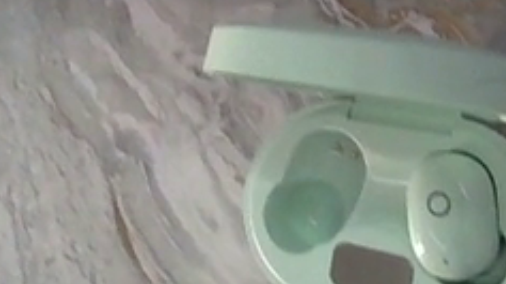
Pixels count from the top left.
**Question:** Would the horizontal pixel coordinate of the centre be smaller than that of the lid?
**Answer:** yes

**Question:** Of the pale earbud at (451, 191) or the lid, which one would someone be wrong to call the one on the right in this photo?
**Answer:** the lid

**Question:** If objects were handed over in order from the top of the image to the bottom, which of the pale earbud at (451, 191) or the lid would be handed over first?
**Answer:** the lid

